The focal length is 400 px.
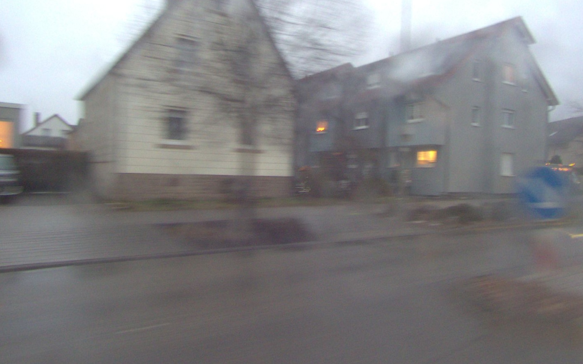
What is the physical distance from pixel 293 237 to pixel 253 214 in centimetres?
188

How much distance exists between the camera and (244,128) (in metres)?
10.0

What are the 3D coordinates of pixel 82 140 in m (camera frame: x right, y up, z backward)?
(-10.82, 2.06, -20.20)

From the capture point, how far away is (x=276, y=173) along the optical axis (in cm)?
1831

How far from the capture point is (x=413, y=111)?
977 inches

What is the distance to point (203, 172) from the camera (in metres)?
16.1

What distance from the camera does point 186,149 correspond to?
15.6 metres

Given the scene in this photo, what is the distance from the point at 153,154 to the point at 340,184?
30.9ft

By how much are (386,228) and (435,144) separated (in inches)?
589

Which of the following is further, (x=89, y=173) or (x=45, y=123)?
(x=45, y=123)

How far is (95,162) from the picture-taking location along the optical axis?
55.8 ft

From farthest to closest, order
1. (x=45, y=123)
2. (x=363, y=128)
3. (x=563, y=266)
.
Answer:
(x=45, y=123)
(x=363, y=128)
(x=563, y=266)

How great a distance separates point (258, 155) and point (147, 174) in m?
4.98

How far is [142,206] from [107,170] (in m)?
3.11

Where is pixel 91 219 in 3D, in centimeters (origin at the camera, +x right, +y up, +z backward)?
(-501, -92, -985)

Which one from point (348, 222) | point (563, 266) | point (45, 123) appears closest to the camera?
point (563, 266)

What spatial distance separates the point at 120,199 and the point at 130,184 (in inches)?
25.3

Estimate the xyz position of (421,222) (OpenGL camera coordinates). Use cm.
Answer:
(387, -117, -1236)

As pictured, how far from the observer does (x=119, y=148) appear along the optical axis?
13995mm

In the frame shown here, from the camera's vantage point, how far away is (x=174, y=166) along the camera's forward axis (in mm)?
15371

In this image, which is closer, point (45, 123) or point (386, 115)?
point (386, 115)

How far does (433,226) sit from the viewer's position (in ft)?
39.3

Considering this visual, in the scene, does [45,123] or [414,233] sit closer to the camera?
[414,233]
